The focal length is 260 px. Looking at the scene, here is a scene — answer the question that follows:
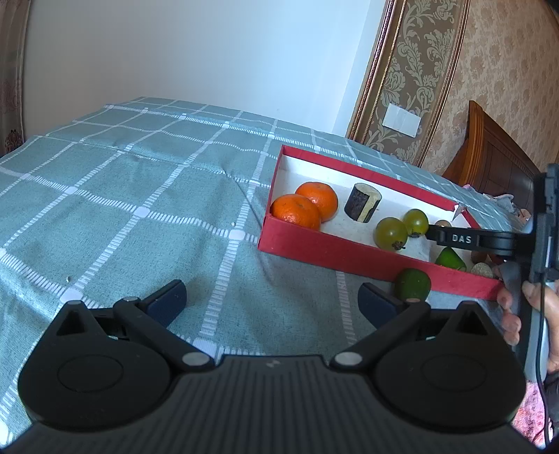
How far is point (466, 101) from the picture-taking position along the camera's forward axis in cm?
86.3

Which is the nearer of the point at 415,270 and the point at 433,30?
the point at 415,270

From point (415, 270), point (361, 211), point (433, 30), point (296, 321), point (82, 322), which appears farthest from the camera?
point (433, 30)

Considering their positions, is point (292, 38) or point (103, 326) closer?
point (103, 326)

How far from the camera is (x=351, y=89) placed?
0.777 metres

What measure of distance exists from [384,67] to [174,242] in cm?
84.8

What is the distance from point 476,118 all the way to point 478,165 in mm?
221

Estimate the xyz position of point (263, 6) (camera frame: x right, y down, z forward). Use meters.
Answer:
(-0.028, -0.669, 0.606)

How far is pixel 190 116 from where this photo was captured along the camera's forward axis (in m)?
0.470

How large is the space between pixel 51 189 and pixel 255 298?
9.09 inches

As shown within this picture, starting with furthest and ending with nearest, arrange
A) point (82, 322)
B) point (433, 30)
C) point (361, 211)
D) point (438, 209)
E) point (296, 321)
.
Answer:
point (433, 30)
point (438, 209)
point (361, 211)
point (296, 321)
point (82, 322)

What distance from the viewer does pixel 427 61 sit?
69.6cm

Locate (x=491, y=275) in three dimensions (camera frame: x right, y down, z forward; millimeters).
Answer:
(236, 58, 202)

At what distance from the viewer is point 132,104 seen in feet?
1.608

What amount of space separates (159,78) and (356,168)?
700mm

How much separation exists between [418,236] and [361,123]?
2.087 ft

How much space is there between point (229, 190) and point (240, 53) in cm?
65.2

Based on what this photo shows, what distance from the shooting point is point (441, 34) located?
2.066ft

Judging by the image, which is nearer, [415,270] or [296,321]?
[296,321]

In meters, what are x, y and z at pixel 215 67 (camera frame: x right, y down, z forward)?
(-0.179, -0.485, 0.704)

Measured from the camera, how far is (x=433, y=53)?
2.223 feet

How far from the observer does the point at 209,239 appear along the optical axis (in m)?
0.201

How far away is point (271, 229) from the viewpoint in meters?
0.190
